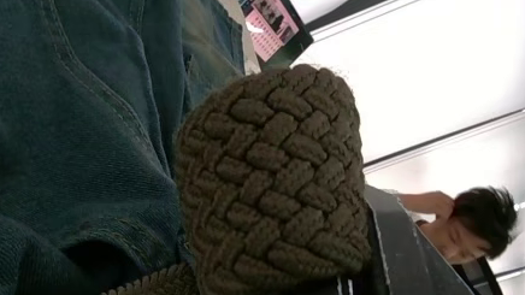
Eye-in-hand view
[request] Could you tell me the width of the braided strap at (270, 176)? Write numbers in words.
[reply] three centimetres
